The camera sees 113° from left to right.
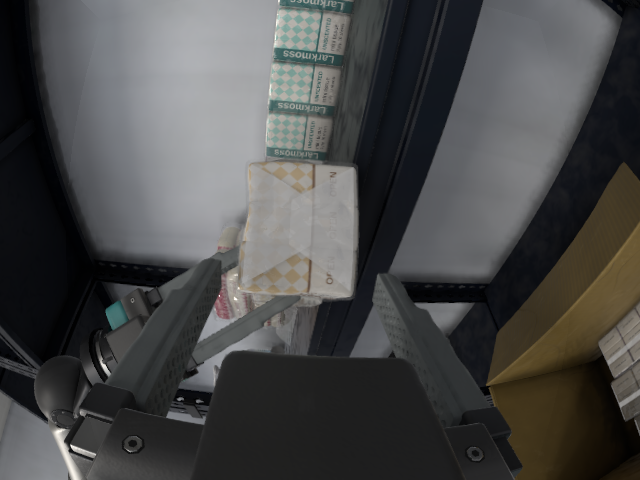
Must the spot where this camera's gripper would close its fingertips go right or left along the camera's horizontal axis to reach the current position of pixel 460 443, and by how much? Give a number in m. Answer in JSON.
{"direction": "right", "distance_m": 0.040}

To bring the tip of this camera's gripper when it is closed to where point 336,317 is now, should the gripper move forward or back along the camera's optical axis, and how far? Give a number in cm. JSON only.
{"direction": "forward", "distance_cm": 17.7}

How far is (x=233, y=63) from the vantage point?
0.477 m

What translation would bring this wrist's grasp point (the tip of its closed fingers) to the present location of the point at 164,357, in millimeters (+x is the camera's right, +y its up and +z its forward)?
(-36, -14, -82)

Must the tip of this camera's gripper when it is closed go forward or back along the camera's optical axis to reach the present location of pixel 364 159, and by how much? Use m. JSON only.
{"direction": "forward", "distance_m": 0.043}

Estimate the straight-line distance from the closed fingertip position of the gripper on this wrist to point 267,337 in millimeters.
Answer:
961

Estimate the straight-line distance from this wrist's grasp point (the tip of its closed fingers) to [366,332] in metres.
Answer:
0.964

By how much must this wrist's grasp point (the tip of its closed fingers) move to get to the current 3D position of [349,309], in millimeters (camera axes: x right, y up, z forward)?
(41, -50, 160)

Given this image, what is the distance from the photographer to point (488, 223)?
2.475 feet

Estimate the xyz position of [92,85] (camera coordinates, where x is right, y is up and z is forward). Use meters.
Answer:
(-0.434, 0.295, 0.460)

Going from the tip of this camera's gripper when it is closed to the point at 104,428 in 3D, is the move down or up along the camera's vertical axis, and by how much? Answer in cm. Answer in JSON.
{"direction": "down", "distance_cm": 2.1}

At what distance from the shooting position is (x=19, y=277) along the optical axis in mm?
462

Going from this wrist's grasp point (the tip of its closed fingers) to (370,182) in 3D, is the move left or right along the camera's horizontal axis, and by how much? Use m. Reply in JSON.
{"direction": "right", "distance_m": 0.047}

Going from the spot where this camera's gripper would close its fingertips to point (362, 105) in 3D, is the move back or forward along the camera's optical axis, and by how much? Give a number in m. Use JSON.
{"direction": "forward", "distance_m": 0.026}

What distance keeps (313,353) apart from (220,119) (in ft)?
1.419

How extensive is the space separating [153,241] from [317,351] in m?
0.555

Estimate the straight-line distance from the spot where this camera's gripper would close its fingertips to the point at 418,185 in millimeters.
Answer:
118

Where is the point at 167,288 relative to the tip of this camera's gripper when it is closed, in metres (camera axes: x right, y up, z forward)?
(-0.111, -0.017, 0.071)

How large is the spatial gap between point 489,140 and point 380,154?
517 millimetres

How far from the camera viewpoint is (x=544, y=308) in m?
0.395
